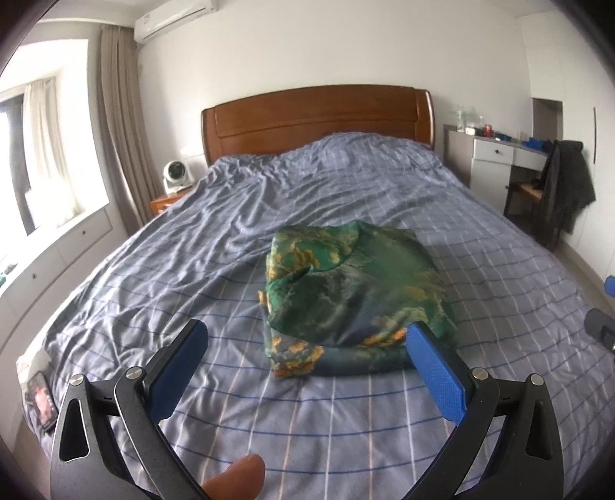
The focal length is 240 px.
In this image, the depth of the spot at x=305, y=419 is roughly twenty-two centimetres.
From the viewpoint of this photo, the spot at x=428, y=74 is one hundred thirty-two centimetres away.
Checking the spot at x=167, y=227 against the spot at x=493, y=195, the farther from the camera turns out to be the spot at x=493, y=195.
The image puts the spot at x=124, y=283 at a depth of forty-nine centimetres.
A straight line from the spot at x=305, y=419 to the spot at x=124, y=283 would be fifty-six centimetres long.
Looking through the camera, the spot at x=237, y=417 is about twenty-three centimetres away.
Seen from the camera, the spot at x=290, y=381 lies at a depth of twenty-seven centimetres.
